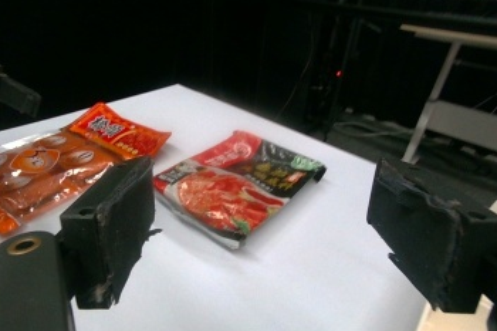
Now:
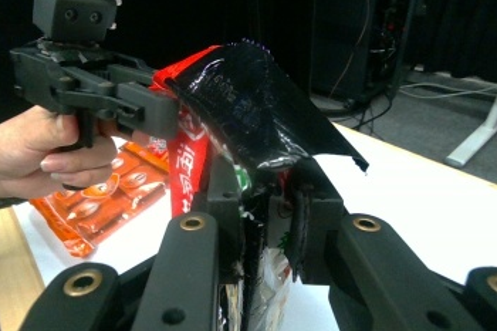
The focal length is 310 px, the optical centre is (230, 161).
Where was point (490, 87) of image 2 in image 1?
[406, 130]
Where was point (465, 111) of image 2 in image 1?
[386, 149]
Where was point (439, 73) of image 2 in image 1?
[365, 115]
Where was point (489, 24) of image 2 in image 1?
[404, 79]
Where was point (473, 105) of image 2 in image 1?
[393, 145]
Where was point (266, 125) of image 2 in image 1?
moved
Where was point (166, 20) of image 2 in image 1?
[119, 27]
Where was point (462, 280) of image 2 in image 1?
hidden
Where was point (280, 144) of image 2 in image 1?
moved
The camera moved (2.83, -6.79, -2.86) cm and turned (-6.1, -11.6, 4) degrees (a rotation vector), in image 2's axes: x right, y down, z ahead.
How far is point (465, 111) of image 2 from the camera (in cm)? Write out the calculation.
Same point in image 1: (386, 149)
Lens distortion: small
Corrected for the turn = (386, 149) rotated by (6.1, 11.6, -4) degrees = (475, 97)
Shift in y = 97 - 111 = -14 px
Pixels from centre = 97 - 161 = -64 px
Depth = (focal length * move down - pixels from centre * move ahead) / shift = (310 * (-6.79) - (-64) * (-2.86)) / (-14) = (-2104.9 - 183.04) / (-14) = -2287.94 / (-14) = 163.4 cm
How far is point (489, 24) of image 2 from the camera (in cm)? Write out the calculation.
Same point in image 1: (404, 79)
Lens distortion: small
Corrected for the turn = (404, 79) rotated by (6.1, 11.6, -4) degrees = (499, 9)
Shift in y = 9 - 24 = -15 px
Pixels from centre = 9 - 161 = -152 px
Depth = (focal length * move down - pixels from centre * move ahead) / shift = (310 * (-6.79) - (-152) * (-2.86)) / (-15) = (-2104.9 - 434.72) / (-15) = -2539.62 / (-15) = 169.3 cm
